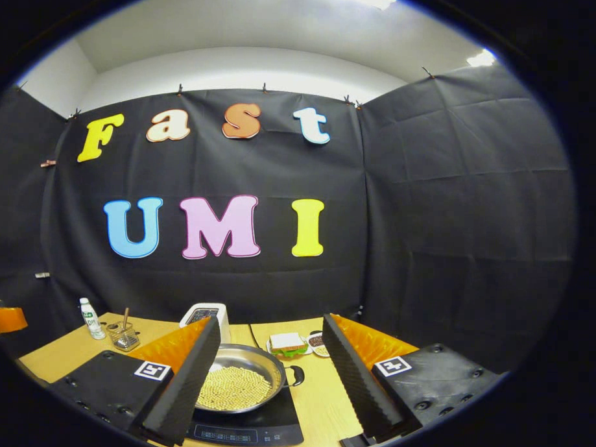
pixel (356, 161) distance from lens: 113.3 centimeters
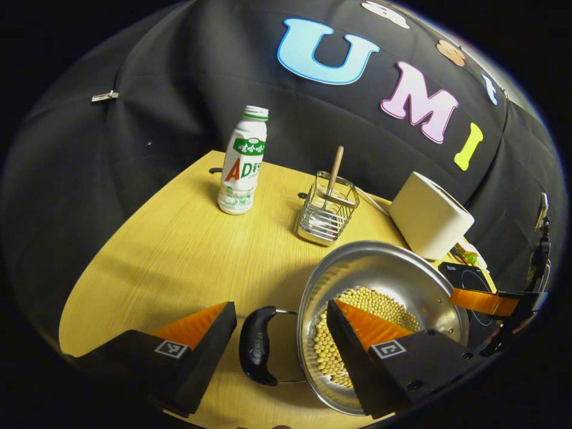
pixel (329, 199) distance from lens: 27.4 centimeters
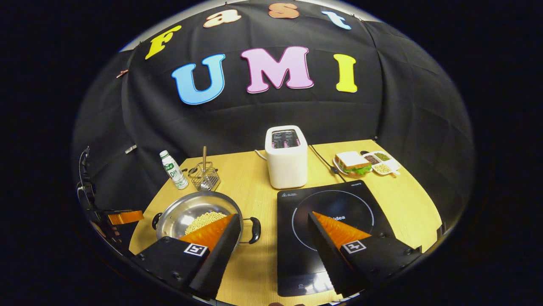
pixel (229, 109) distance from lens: 67.8 centimeters
